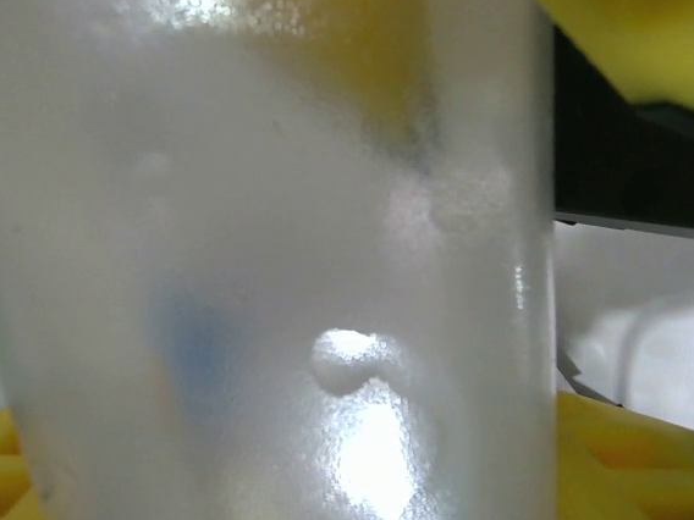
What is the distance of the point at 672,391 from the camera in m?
0.529

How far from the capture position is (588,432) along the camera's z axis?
7.1cm

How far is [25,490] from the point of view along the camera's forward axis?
58 millimetres

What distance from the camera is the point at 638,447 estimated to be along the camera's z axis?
0.068m

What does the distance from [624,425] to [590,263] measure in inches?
20.02

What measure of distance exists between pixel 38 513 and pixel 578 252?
0.562 m

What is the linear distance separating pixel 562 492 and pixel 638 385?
23.09 inches

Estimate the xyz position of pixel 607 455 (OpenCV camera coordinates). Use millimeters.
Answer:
(37, 28, 70)

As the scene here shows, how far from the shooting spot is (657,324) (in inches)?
20.12

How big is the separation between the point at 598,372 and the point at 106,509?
621 mm

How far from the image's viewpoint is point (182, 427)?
0.047 meters

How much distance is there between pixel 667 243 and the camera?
476 mm

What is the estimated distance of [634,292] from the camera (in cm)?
51.2

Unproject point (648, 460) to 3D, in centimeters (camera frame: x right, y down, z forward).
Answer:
(4.0, 2.7, 6.5)

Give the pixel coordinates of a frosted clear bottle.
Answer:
(271, 274)
